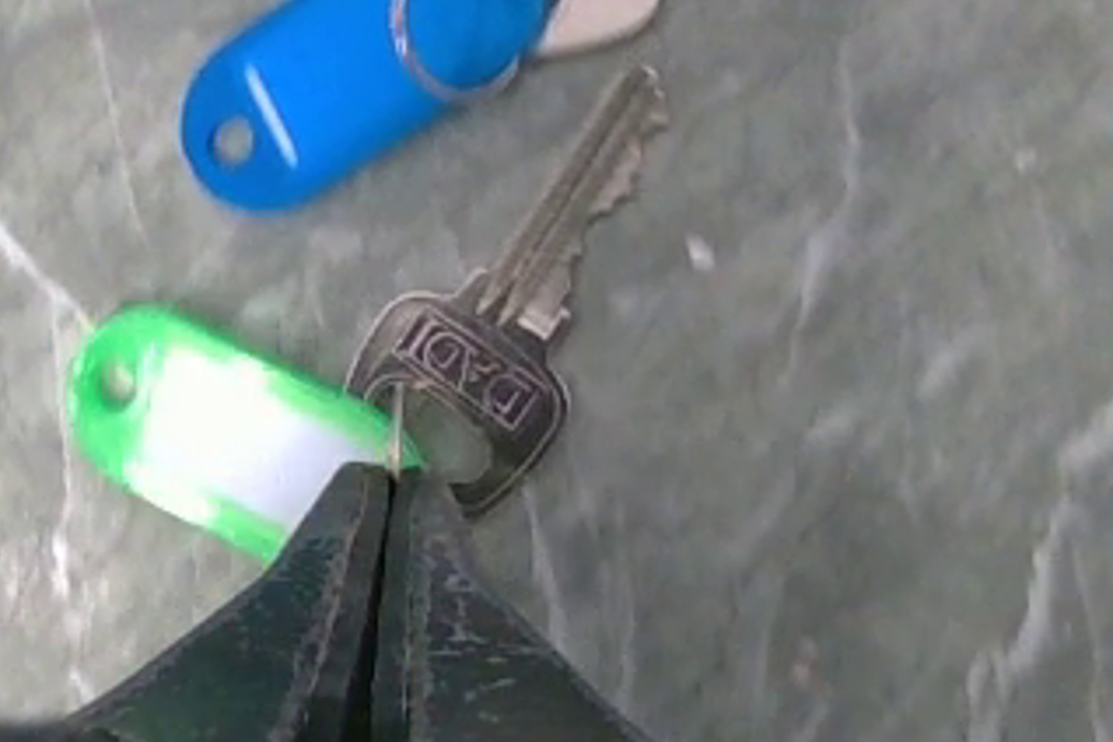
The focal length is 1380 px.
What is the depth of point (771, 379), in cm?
14.8
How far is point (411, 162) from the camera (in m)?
0.16
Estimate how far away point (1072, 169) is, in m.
0.14
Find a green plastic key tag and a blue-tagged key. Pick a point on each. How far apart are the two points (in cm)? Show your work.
Green plastic key tag: pixel (197, 425), depth ≈ 16.0 cm
Blue-tagged key: pixel (432, 15), depth ≈ 15.2 cm
Difference across the image ≈ 5.3 cm
Depth difference = 16.0 - 15.2 = 0.8 cm
Distance = √(difference across the image² + depth difference²) = √(5.3² + 0.8²) = 5.4 cm
